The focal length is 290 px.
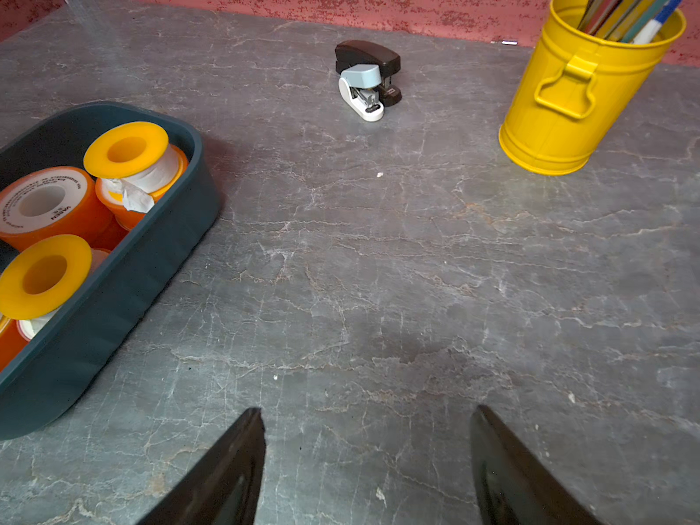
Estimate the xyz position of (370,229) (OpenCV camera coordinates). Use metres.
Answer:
(0.019, -0.028, 0.271)

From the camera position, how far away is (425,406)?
19.9 cm

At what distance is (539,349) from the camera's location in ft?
0.691

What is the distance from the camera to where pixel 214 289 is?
252mm

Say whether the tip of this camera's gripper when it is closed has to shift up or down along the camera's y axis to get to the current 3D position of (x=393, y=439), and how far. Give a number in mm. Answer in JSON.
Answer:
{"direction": "down", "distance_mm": 57}

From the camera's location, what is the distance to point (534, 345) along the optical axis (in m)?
0.212

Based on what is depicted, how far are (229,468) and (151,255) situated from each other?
0.630 ft

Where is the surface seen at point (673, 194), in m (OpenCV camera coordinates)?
(0.309, -0.061, 0.266)

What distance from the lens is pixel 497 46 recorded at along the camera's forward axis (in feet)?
1.336

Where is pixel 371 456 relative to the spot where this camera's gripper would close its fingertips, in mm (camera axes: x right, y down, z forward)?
(9, 65, 92)

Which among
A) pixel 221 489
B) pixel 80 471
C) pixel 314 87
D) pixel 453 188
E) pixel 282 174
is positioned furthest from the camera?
pixel 314 87

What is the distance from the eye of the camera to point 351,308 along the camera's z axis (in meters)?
0.236

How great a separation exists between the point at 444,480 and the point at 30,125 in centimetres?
56.8

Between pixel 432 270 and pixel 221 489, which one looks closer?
pixel 221 489

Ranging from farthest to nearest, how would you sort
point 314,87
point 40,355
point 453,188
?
point 314,87 > point 453,188 > point 40,355

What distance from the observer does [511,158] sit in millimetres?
300

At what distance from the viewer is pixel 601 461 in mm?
177

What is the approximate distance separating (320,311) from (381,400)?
0.077 metres

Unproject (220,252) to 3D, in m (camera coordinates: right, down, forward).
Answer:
(-0.115, -0.009, 0.269)

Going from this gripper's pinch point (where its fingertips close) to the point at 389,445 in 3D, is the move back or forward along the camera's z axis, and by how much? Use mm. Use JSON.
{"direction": "forward", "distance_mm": 94}

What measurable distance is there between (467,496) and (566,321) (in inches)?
5.37

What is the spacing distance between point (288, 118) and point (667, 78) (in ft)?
1.564

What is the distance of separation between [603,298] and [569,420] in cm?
9.7

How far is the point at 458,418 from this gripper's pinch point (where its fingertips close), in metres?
0.128

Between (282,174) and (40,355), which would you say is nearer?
(40,355)

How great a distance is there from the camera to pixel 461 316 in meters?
0.227

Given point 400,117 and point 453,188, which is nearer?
point 453,188
